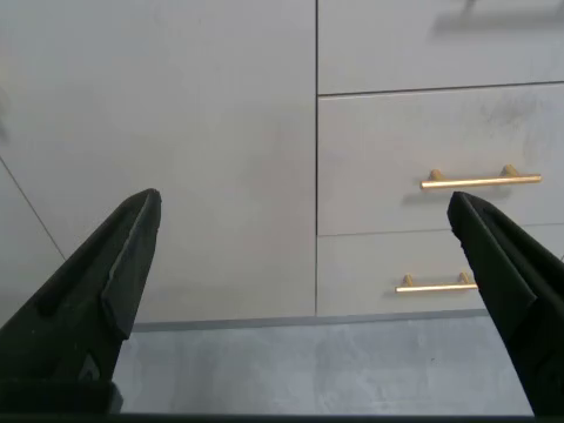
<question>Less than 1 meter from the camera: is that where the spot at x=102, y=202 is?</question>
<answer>yes</answer>
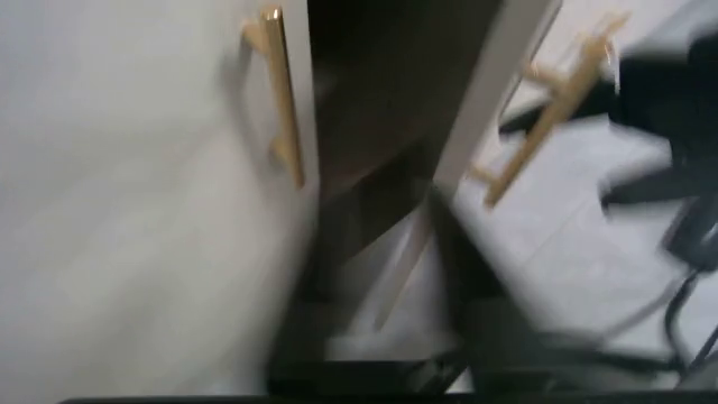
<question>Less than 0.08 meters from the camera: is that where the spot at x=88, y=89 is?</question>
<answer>no</answer>
